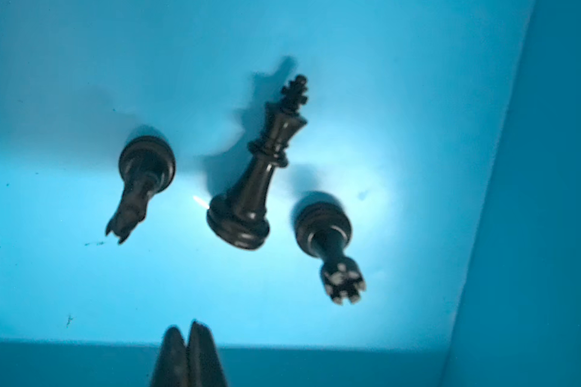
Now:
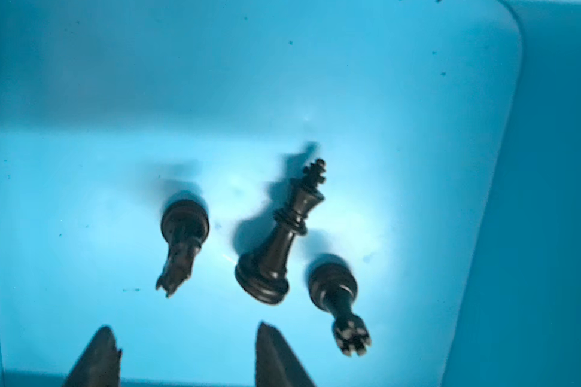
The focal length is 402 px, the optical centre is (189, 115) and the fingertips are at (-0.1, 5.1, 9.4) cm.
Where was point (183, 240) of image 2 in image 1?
[138, 178]
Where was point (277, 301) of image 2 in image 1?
[256, 245]
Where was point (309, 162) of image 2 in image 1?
[288, 81]
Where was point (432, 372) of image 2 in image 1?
[441, 320]
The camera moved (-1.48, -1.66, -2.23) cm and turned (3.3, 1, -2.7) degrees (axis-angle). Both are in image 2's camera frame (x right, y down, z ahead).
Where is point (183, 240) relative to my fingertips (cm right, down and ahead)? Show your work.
Match in image 1: (138, 178)
Lens distortion: small
Corrected for the turn = (138, 178) rotated by (-3.3, -1, 2.7) degrees = (127, 199)
Parallax in x = 127 - 183 = -56 px
Pixels from centre = 127 - 189 = -62 px
Depth = (focal length × move right - pixels from centre × move ahead) / parallax = (402 × (-1.48) - (-62) × (-2.23)) / (-56) = (-594.96 - 138.26) / (-56) = -733.22 / (-56) = 13.1 cm
Right of the camera ≈ -0.2 cm
Down from the camera ≈ 3.8 cm
From the fingertips = (right, down, depth) - fingertips = (-0.2, 3.8, 13.1) - (-0.1, 5.1, 9.4) = (-0.1, -1.3, 3.7) cm
Between the fingers? no
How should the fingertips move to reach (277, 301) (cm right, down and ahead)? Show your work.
Match in image 1: (256, 245)
Lens distortion: small
Corrected for the turn = (256, 245) rotated by (-3.3, -1, 2.7) degrees = (243, 274)
Parallax in x = 243 - 277 = -34 px
Pixels from centre = 243 - 189 = 54 px
Depth = (focal length × move right - pixels from centre × move ahead) / parallax = (402 × (-1.48) - 54 × (-2.23)) / (-34) = (-594.96 - (-120.42)) / (-34) = -474.54 / (-34) = 14.0 cm
Right of the camera ≈ 3.1 cm
Down from the camera ≈ 6.0 cm
From the fingertips = (right, down, depth) - fingertips = (3.1, 6.0, 14.0) - (-0.1, 5.1, 9.4) = (3.2, 0.9, 4.6) cm
Between the fingers? no
